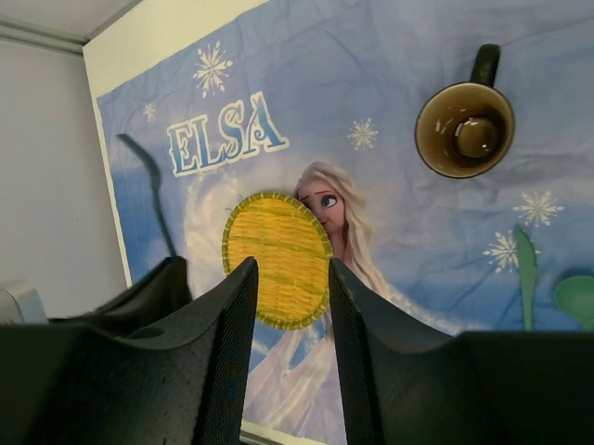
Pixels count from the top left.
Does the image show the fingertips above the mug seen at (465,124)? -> no
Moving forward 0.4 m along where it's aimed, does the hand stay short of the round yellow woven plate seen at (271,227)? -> no
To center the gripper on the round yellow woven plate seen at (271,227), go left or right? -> left
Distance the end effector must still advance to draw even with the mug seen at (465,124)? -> 0.19 m
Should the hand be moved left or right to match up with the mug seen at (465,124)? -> right
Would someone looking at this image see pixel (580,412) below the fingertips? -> yes
